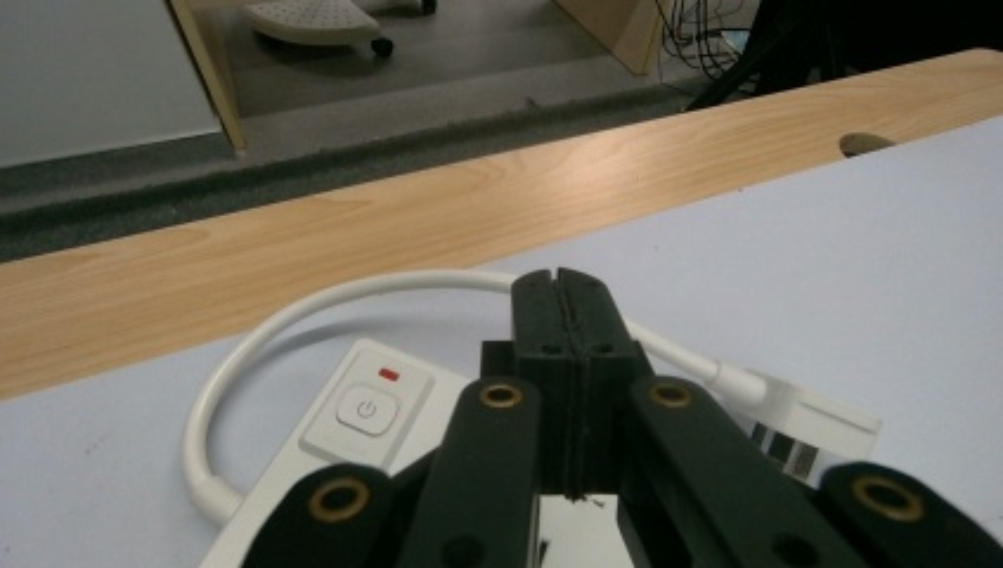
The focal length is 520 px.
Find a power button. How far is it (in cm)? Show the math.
Location: (367, 408)
Endpoints: (341, 398), (391, 420)
Apparent span = √((391 − 341)² + (420 − 398)²) = 55 px
Actual span ≈ 1.8 cm
Depth = focal length × actual span / apparent span = 520 × 1.8 / 55 = 17.0 cm
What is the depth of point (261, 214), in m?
0.283
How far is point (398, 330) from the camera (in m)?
0.215
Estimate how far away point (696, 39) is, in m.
1.601
